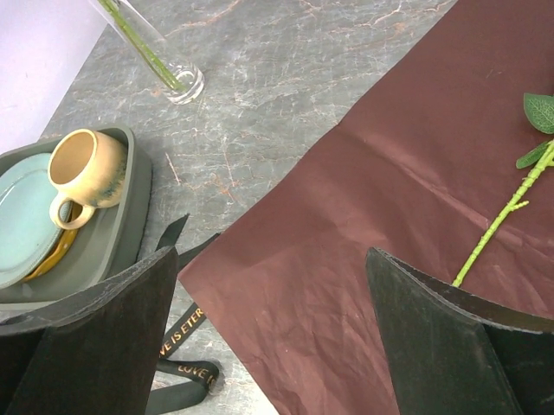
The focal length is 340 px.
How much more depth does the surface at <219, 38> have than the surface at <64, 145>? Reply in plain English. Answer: By about 4.1 inches.
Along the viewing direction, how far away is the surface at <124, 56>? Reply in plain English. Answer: Its depth is about 25.8 inches.
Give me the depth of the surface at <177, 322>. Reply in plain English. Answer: 15.4 inches, roughly.
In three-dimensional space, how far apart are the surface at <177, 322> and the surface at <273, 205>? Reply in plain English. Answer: ~7.0 inches
